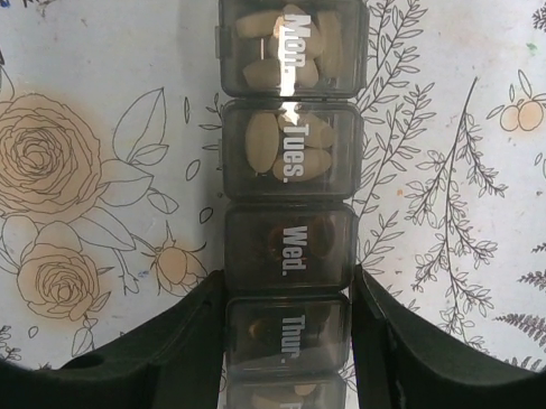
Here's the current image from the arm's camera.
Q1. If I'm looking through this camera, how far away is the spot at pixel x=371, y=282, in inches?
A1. 4.9 in.

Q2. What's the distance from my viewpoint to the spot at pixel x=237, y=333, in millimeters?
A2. 132 mm.

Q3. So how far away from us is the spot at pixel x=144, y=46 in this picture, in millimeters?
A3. 135 mm.

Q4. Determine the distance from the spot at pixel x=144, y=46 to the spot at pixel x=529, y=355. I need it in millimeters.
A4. 185 mm.

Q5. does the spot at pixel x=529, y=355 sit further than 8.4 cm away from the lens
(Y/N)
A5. Y.

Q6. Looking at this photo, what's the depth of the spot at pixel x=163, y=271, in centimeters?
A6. 15.1 cm.

